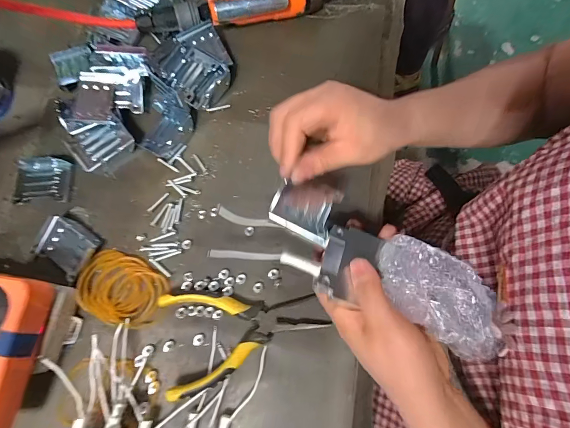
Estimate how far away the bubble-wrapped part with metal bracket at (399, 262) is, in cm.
26.0
